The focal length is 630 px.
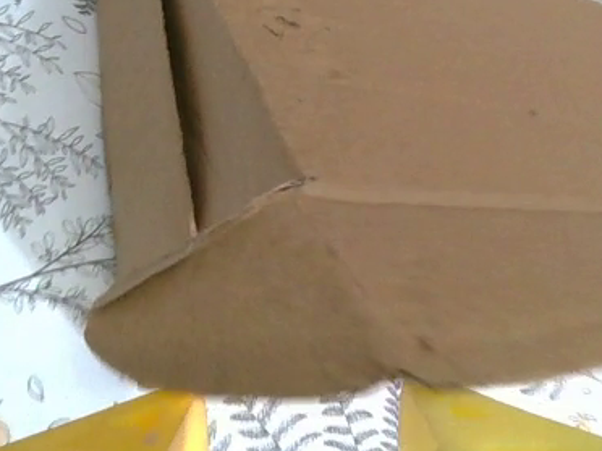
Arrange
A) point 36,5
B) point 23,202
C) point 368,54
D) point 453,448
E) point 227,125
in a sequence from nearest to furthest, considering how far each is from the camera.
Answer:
1. point 453,448
2. point 227,125
3. point 368,54
4. point 23,202
5. point 36,5

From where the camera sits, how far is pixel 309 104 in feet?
0.458

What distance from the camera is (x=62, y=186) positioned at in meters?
0.200

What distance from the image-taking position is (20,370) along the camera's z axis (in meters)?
0.175

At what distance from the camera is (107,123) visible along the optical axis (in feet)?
0.678

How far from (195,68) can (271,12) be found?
0.025 m

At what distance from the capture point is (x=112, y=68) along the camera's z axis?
0.206 meters

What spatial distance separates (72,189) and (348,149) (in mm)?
108

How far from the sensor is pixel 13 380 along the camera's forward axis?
173 mm

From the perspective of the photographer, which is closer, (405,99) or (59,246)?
(405,99)

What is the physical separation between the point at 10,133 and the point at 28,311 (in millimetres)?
58

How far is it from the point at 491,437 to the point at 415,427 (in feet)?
0.042

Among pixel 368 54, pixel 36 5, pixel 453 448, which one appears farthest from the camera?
pixel 36 5

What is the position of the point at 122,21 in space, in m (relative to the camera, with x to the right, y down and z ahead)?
(-0.058, -0.067, 0.201)

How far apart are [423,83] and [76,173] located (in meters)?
0.114

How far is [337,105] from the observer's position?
0.144 metres

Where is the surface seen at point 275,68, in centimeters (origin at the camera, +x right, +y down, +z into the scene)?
(-0.6, -3.7, 14.4)

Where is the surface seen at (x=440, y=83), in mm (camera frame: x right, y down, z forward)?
(39, -40, 175)

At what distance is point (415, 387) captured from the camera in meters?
0.089

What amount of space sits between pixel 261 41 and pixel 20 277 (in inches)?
3.93

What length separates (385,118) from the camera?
0.149 m

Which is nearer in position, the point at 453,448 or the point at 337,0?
the point at 453,448
